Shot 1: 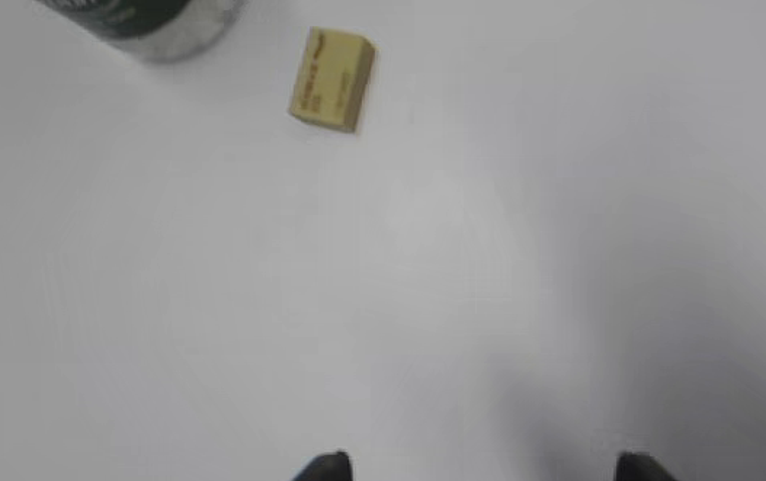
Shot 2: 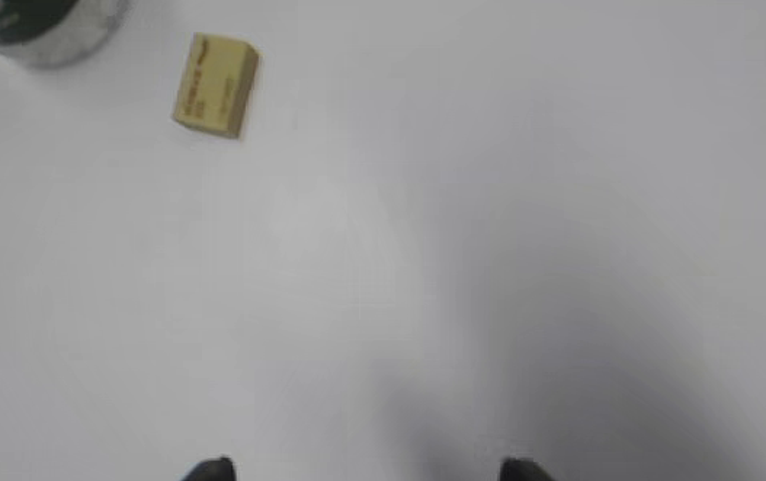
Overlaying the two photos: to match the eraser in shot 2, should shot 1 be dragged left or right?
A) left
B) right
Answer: A
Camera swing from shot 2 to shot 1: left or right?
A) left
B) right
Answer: A
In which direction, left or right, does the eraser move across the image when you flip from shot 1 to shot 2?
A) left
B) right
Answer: A
